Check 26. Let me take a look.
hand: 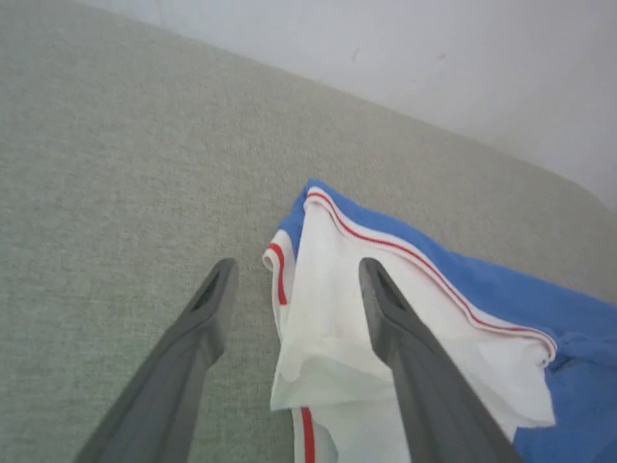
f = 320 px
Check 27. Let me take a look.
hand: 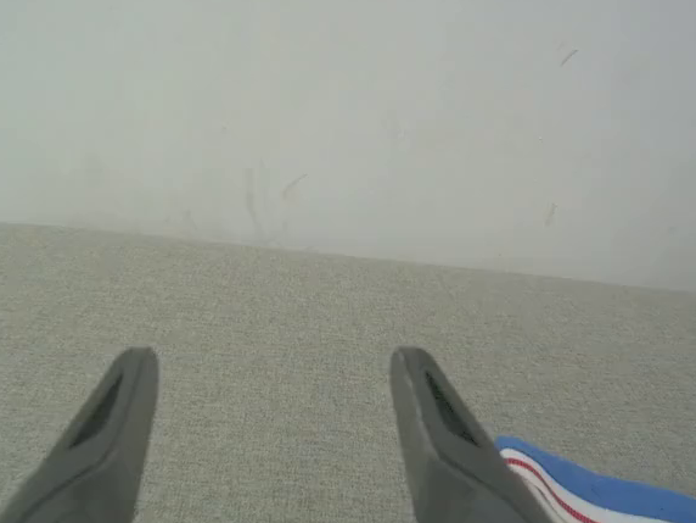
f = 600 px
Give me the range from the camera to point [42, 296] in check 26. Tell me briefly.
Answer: The depth is 12.6 cm.
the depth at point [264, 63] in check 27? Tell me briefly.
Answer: Somewhere near 48.9 cm.
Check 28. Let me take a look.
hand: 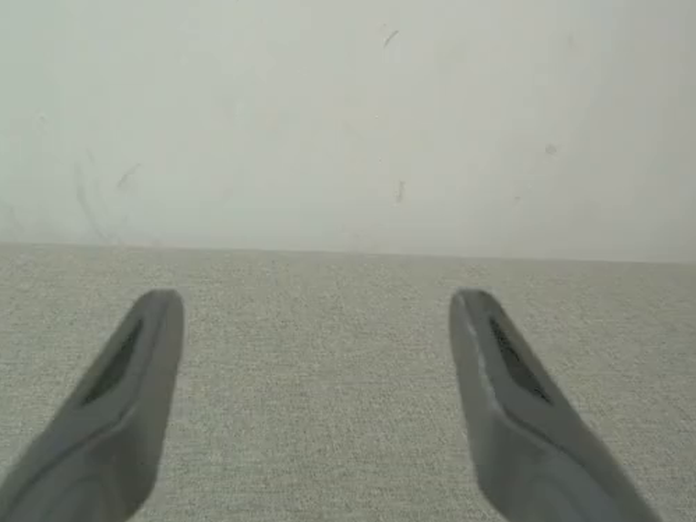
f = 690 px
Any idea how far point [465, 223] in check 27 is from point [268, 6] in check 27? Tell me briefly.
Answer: Looks like 25.1 cm.
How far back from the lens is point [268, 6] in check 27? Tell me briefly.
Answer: It's 46.7 cm away.
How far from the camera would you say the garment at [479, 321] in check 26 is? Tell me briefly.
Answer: 19.0 cm or so.
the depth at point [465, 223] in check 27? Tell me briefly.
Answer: I'd estimate 55.9 cm.
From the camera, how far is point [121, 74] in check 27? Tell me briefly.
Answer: Roughly 49.5 cm from the viewpoint.
